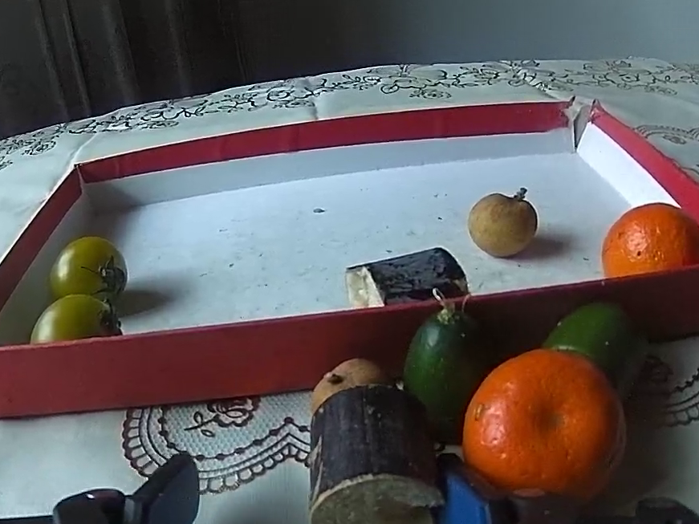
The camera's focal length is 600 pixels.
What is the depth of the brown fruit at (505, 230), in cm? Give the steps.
Physical span ~ 2.8 cm
Edges: (491, 193), (515, 254)
Span in the image = sqrt((515 - 491)**2 + (254 - 193)**2) = 66 px
Depth = focal length * physical span / span in the image = 600 * 2.8 / 66 = 25.5 cm
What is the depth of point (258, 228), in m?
0.297
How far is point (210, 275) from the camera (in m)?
0.265
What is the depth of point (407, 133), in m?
0.334
